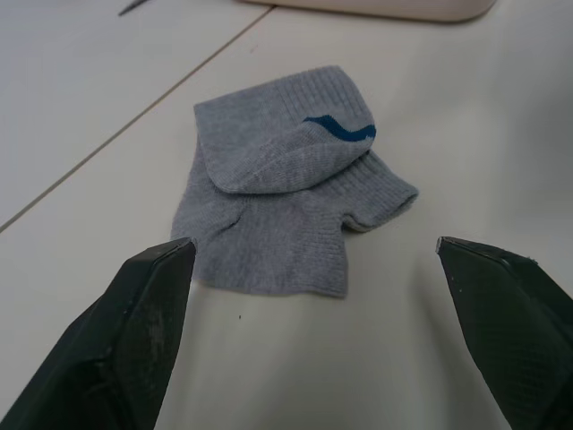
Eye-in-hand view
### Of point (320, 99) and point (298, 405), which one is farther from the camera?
Point (320, 99).

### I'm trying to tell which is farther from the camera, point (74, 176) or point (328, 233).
Point (74, 176).

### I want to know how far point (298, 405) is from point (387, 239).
Roughly 6.3cm.

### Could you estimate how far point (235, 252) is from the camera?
Roughly 13.0cm.

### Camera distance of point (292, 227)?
Roughly 13.1cm.

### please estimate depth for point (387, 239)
Roughly 13.0cm.

